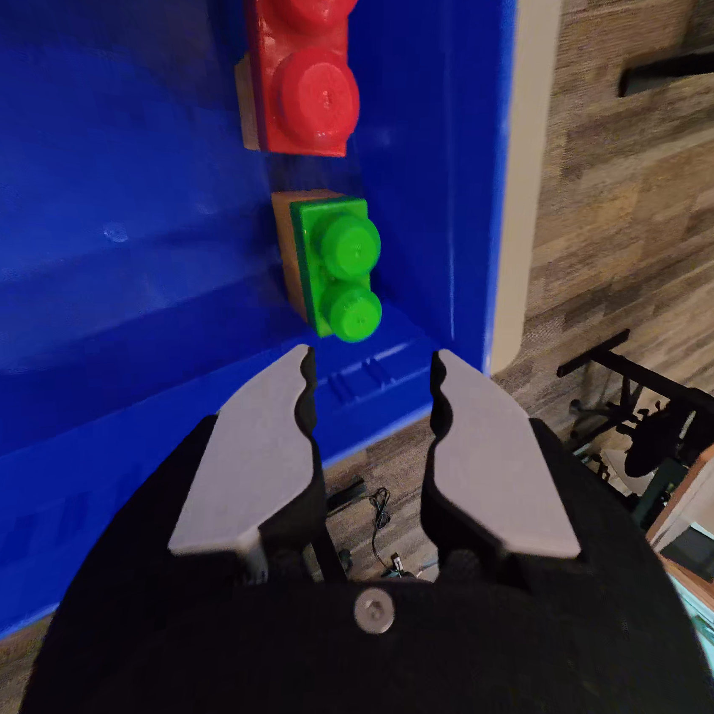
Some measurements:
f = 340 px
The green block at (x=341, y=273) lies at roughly 149 mm from the camera.
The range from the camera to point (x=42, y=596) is 139 mm.
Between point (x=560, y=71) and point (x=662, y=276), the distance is 1462 mm.
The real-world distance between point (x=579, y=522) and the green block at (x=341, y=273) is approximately 121 mm.
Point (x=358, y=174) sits 207 mm from the camera.
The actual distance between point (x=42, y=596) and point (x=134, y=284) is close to 142 mm.
